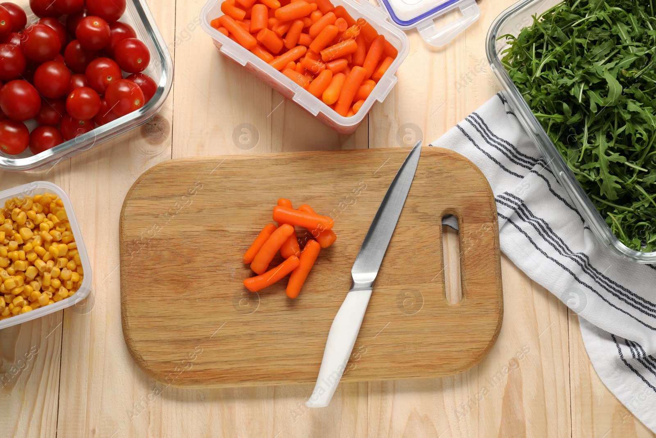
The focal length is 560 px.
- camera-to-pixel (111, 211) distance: 48.7 centimeters
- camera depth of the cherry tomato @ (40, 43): 44.3 centimeters
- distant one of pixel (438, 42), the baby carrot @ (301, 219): Pixel (438, 42)
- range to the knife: 45.6 centimeters
